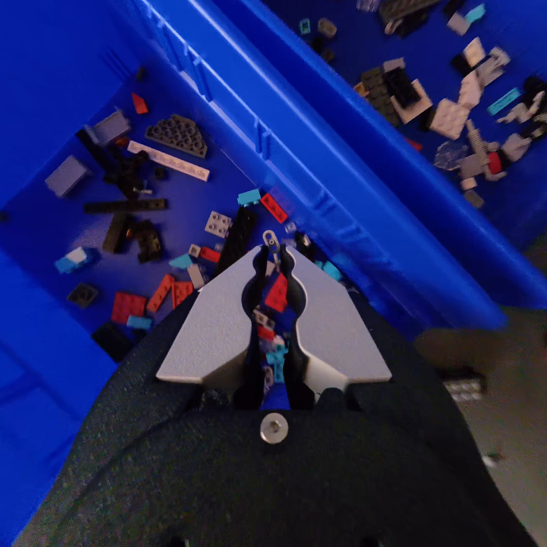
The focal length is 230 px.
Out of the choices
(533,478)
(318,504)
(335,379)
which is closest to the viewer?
(318,504)

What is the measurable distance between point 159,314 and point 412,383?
0.597 ft

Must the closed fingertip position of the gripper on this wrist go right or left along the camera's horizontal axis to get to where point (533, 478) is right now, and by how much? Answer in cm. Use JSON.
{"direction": "right", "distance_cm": 23.1}

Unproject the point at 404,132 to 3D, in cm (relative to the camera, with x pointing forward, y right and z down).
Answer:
(18.9, 10.8, -11.6)

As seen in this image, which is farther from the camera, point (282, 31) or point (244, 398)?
point (244, 398)

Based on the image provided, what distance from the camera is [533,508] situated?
206 mm

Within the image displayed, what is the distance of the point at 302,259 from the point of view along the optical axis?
117mm

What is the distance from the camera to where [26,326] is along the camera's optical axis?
6.16 inches

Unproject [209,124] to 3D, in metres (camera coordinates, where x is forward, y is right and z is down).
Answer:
(0.162, -0.045, -0.106)

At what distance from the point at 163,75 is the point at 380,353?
21.2 cm

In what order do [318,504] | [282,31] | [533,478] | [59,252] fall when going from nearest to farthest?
1. [318,504]
2. [282,31]
3. [59,252]
4. [533,478]

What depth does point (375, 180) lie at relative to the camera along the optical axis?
89 mm

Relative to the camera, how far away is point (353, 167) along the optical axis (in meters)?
0.089

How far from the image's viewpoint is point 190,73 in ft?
0.417

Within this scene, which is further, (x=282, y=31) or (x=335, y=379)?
(x=282, y=31)

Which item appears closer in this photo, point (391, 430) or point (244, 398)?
point (391, 430)

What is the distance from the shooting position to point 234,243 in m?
0.181

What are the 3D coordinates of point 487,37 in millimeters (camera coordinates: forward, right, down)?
(186, 173, -191)

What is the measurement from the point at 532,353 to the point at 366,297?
160mm

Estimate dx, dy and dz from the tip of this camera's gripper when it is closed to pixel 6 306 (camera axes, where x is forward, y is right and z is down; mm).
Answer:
(5, -183, 39)

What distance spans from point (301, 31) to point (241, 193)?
13.7cm

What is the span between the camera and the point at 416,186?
97 mm

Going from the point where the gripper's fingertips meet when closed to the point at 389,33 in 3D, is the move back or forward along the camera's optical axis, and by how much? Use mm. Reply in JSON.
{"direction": "forward", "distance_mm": 30}

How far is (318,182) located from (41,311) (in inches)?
8.56

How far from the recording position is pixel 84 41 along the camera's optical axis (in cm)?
14.6

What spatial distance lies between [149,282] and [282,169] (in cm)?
13.8

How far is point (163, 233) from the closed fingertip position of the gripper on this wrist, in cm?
9.7
